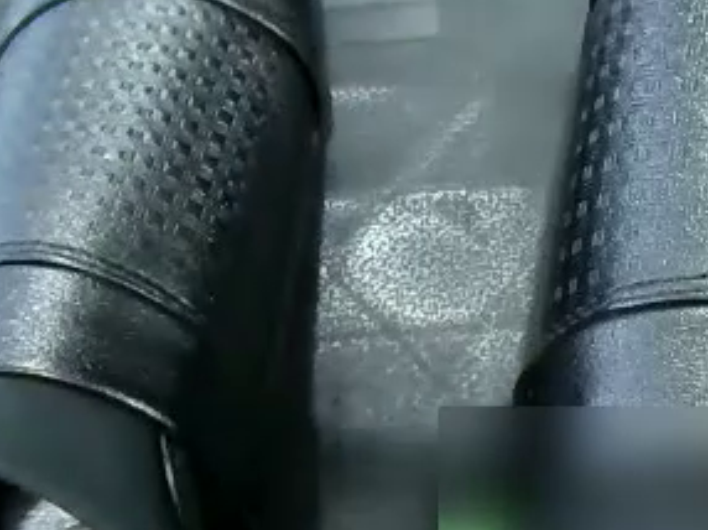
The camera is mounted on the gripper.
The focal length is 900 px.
Question: So how much further back is the spot at pixel [402, 87] than the spot at pixel [137, 241], then? Reply in plain English.
Answer: The spot at pixel [402, 87] is 6.6 cm farther back.

Question: So how much further back is the spot at pixel [521, 78] than the spot at pixel [144, 377], then? Reply in plain English.
Answer: The spot at pixel [521, 78] is 7.8 cm farther back.

Question: So how much further back is the spot at pixel [11, 13] than the spot at pixel [63, 320], then? Reply in plain English.
Answer: The spot at pixel [11, 13] is 5.4 cm farther back.

Question: what is distance of the spot at pixel [372, 357] to the camera
Reply in plain English.
Answer: The depth is 21.3 cm.

